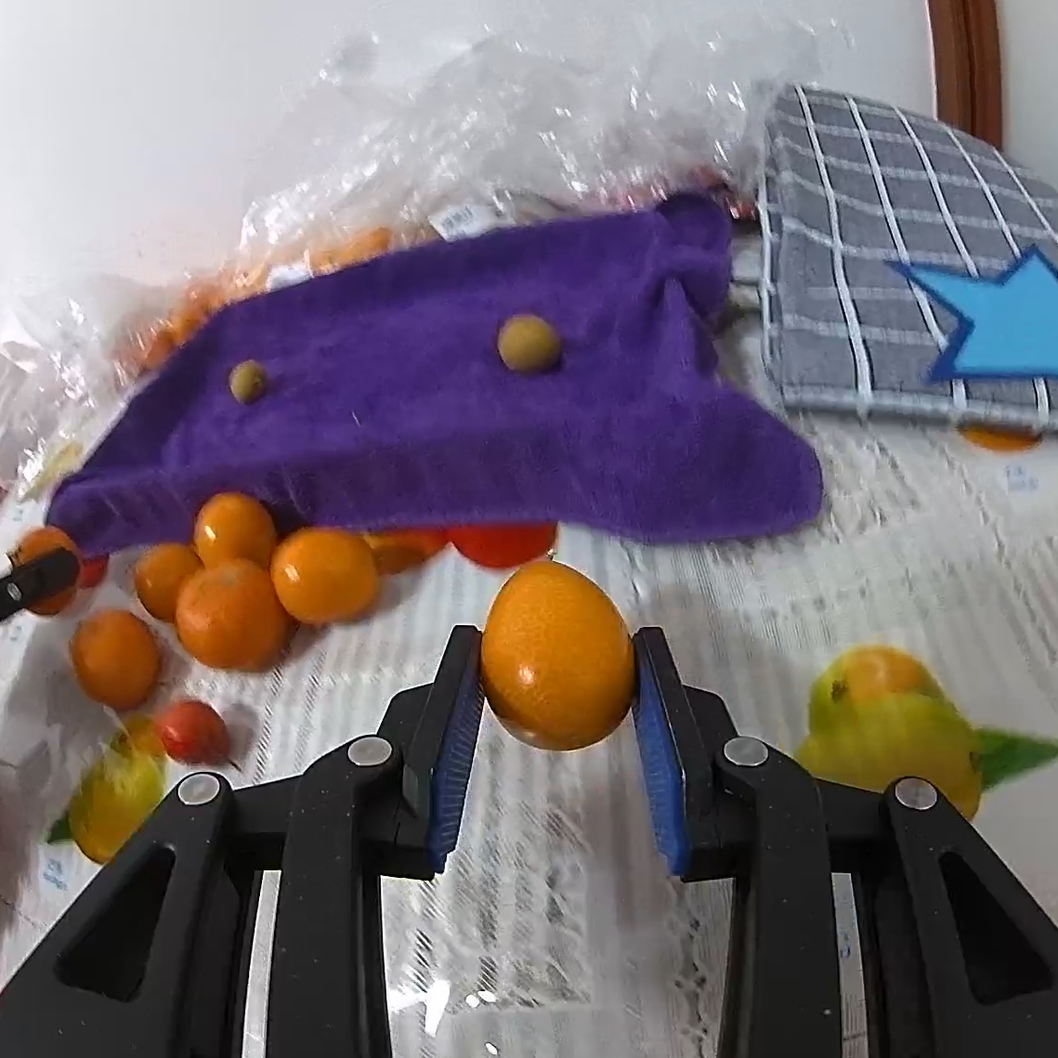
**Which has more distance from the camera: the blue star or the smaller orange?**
blue star

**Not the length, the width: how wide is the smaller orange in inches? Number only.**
1.1

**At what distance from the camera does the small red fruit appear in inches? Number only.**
5.6

